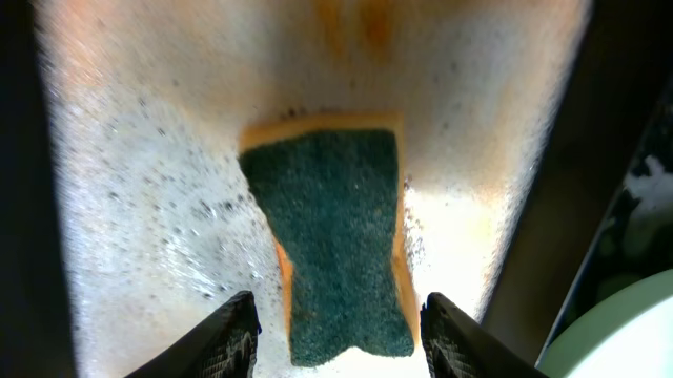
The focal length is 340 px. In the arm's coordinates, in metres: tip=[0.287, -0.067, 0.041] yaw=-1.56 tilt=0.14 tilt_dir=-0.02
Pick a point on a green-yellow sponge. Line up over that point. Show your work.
Green-yellow sponge: pixel (335, 247)
Where the gripper would land: (335, 270)
Gap right in the image: about 0.000 m
Gap up in the image: about 0.008 m
Image right, in the arm's axes = (cos(yaw), sin(yaw)) = (cos(-1.56), sin(-1.56)) = (0.011, -1.000)
Image up, in the arm's axes = (-sin(yaw), cos(yaw)) = (1.000, 0.011)
Move = gap right * image right + gap up * image up = 0.000 * (0.011, -1.000) + 0.008 * (1.000, 0.011) = (0.008, 0.000) m
Goal = tip + move = (0.287, -0.067) + (0.008, 0.000) = (0.295, -0.067) m
Distance to move = sqrt(0.008^2 + 0.000^2) = 0.008 m
Lined up before moving (within 0.02 m)? 0.008 < 0.02, so yes
